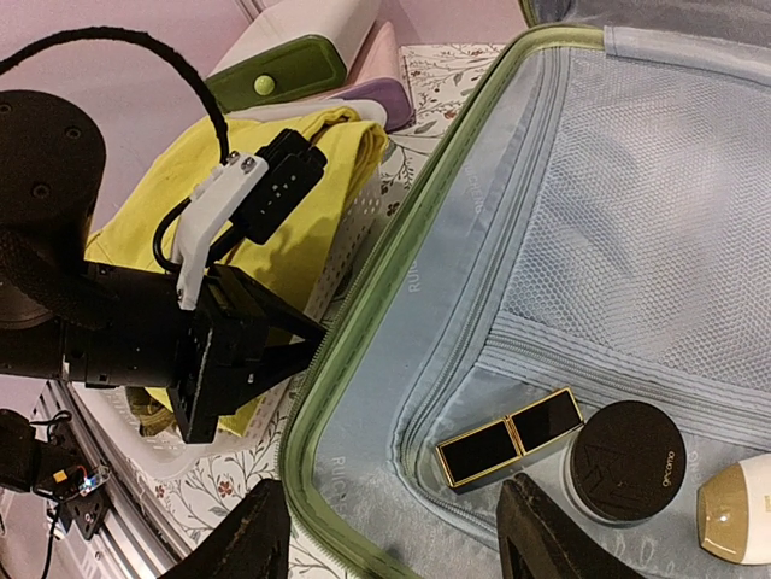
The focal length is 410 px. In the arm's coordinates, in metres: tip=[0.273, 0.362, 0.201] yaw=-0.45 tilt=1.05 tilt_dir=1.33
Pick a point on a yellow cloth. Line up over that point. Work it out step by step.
Yellow cloth: pixel (287, 264)
Spot straight below the gripper: (468, 506)
Gap right in the picture ≈ -0.092 m
Gap up in the picture ≈ 0.141 m
Picture right, in the arm's axes = (cos(yaw), sin(yaw)) = (cos(-0.45), sin(-0.45)) = (0.900, -0.435)
Picture up, in the arm's axes = (-sin(yaw), cos(yaw)) = (0.435, 0.900)
Move = gap right × picture right + gap up × picture up = -0.092 × (0.900, -0.435) + 0.141 × (0.435, 0.900) = (-0.021, 0.167) m
New position = tip + move = (0.273, 0.362) + (-0.021, 0.167) = (0.252, 0.529) m
Length of the move = √((-0.021)² + 0.167²) = 0.168 m
Lined up before the move (within 0.02 m)? 0.168 ≥ 0.02, so no
